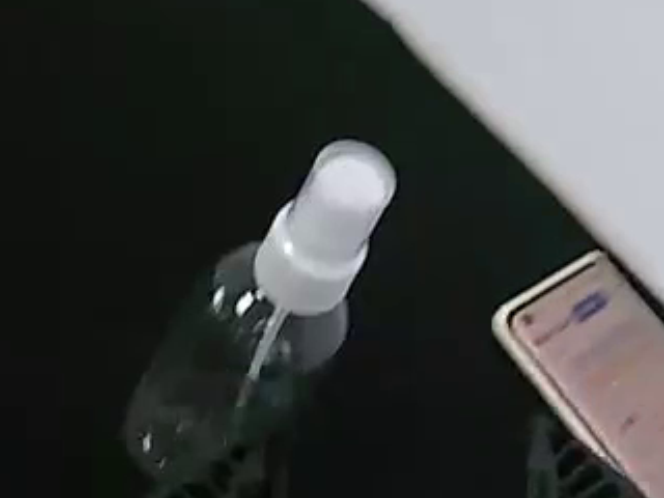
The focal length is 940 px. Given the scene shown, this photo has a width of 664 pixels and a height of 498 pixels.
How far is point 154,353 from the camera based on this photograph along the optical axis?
0.30 metres

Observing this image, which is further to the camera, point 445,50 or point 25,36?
point 445,50

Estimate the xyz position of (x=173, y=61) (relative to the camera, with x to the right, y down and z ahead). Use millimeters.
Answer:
(-60, -71, 366)

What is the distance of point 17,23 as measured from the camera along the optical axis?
345 millimetres

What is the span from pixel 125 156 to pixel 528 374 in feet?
0.57

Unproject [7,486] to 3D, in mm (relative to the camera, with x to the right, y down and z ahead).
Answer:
(-90, 66, 265)

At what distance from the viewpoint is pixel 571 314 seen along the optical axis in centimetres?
39.8

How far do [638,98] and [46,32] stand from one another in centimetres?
25.7

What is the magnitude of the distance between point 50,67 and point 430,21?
204 millimetres

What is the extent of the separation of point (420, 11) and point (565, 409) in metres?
0.22

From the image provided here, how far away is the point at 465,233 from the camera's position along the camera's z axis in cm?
40.1

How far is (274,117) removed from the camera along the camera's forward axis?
0.38m

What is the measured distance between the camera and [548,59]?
0.45m

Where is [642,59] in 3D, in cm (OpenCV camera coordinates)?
(14.0, -8.6, 42.4)

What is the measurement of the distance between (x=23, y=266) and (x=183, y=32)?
12.6 centimetres

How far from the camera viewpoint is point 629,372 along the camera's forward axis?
0.40 meters

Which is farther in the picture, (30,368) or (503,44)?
(503,44)

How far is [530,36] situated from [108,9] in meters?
0.20

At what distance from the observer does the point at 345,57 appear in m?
0.41

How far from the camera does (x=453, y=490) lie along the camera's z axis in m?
0.33
